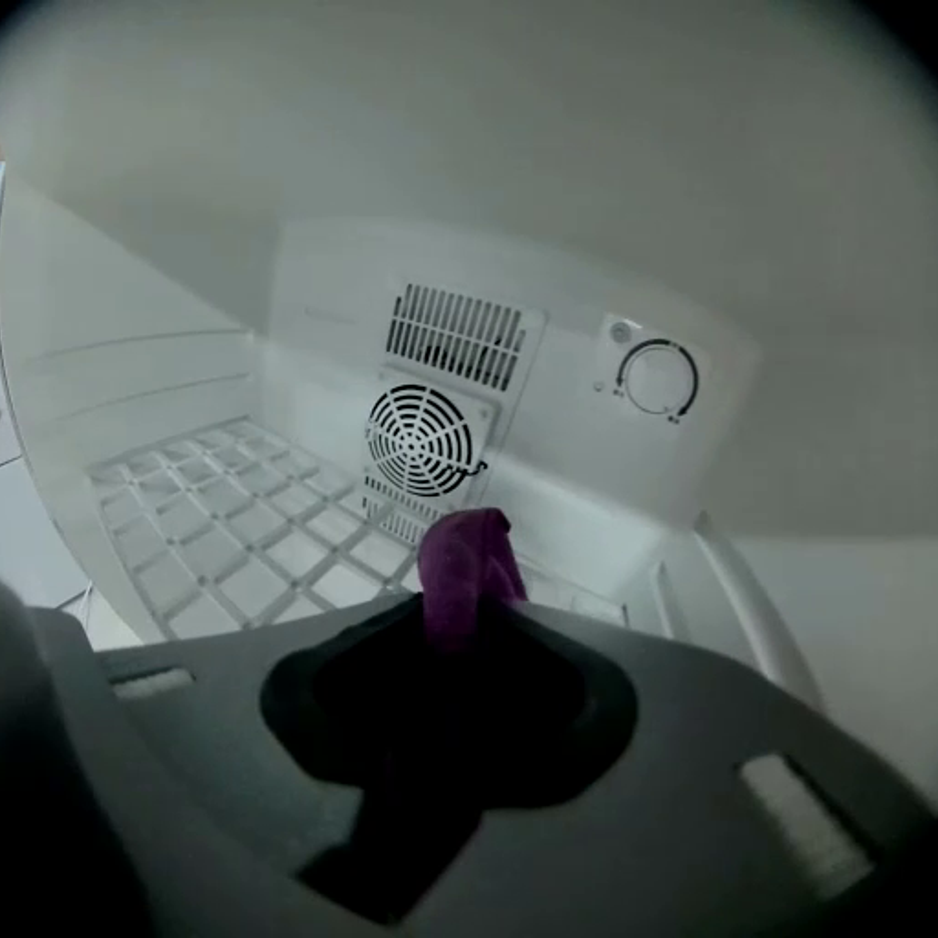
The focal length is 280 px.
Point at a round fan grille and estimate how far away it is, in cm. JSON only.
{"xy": [425, 442], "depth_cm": 17.0}
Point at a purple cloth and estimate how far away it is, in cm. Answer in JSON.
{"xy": [471, 565], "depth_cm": 10.3}
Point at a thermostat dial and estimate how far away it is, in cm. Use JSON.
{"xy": [658, 378], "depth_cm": 11.1}
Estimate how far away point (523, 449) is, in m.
0.15
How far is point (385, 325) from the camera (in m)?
0.15
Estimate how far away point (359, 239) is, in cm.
13.9
